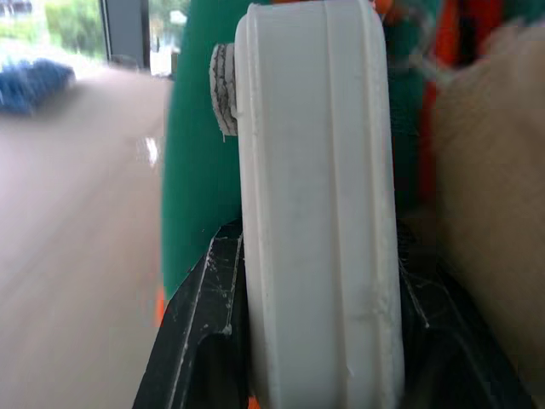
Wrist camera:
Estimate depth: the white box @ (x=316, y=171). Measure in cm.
About 6.1 cm

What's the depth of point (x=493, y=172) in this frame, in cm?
About 6.2 cm

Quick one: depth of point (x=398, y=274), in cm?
About 6.7 cm

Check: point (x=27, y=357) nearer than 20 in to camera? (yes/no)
Yes

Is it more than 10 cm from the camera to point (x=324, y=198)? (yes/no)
No

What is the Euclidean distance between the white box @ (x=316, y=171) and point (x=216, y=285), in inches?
About 1.1 in

